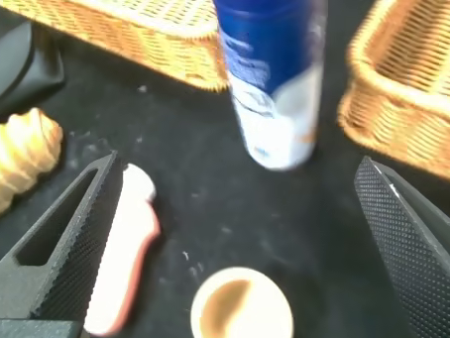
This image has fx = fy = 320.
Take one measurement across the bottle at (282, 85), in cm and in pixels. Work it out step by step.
Actual span ~ 4.8 cm
Edge pixels: (230, 85), (320, 85)
Span in pixels = 320 - 230 = 90 px
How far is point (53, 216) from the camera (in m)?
0.092
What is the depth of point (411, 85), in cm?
24.3
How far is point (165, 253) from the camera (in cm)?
24.3
